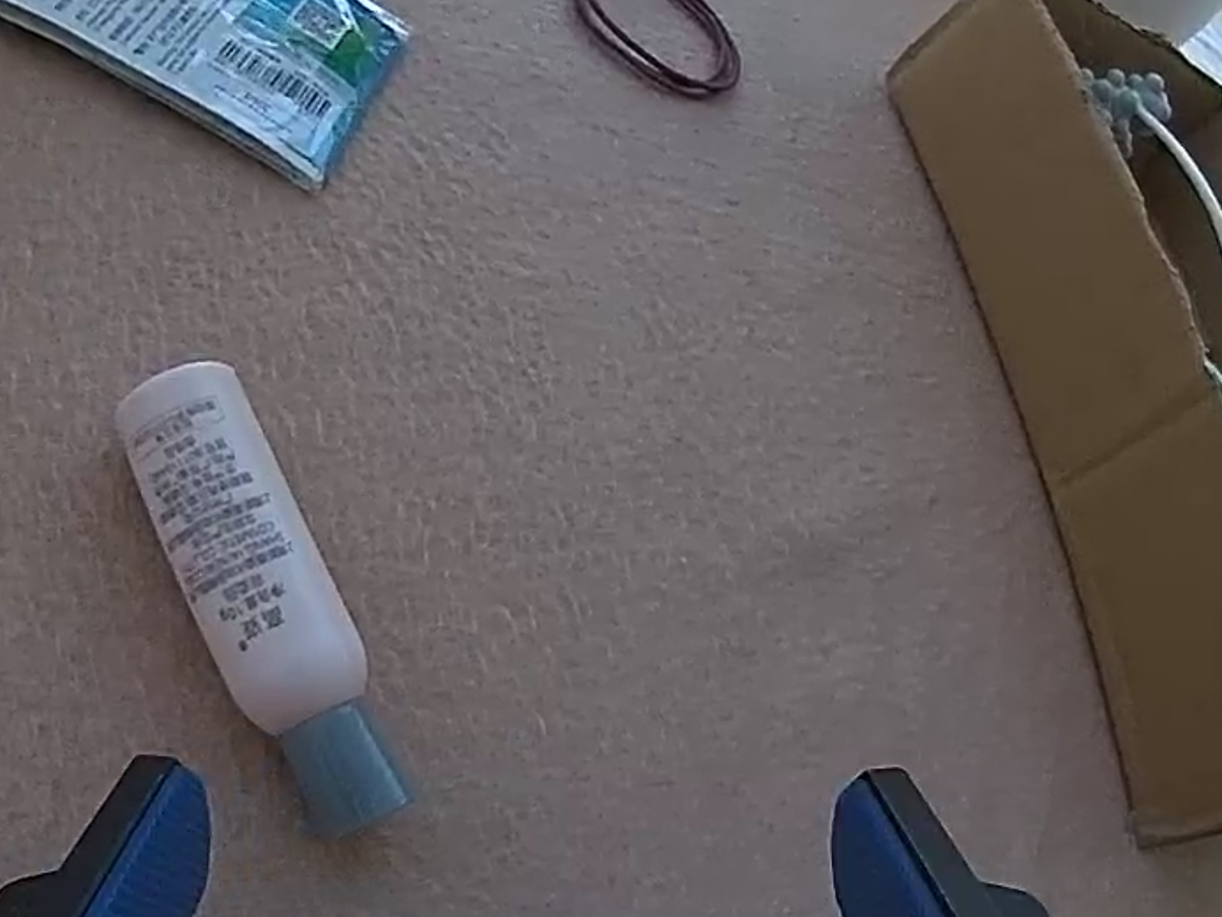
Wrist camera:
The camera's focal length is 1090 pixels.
From where this photo was taken, how far away is the pink grey-capped bottle? Say it as you would aloud.
=> one hundred forty-nine millimetres
Width of the pink grey-capped bottle please. Say it as you would aloud.
=> twenty-one millimetres
Longest visible extent of the pink grey-capped bottle? Say it as you would aloud.
=> seventy-two millimetres
